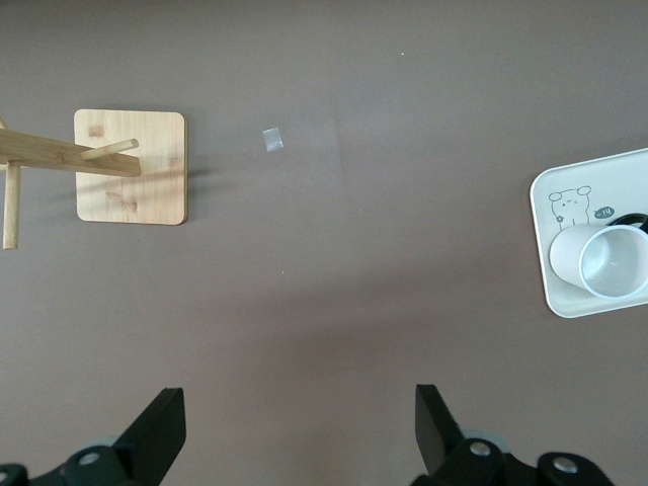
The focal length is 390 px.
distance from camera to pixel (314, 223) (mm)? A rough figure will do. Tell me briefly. 570 millimetres or so.
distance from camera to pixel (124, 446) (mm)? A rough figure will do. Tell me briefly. 114 millimetres or so.
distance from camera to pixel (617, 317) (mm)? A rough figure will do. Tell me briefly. 571 millimetres or so.
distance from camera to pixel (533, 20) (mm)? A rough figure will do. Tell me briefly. 530 millimetres or so.
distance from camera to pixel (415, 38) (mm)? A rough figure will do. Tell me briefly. 537 millimetres or so.
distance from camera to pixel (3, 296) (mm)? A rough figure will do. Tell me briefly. 598 millimetres or so.
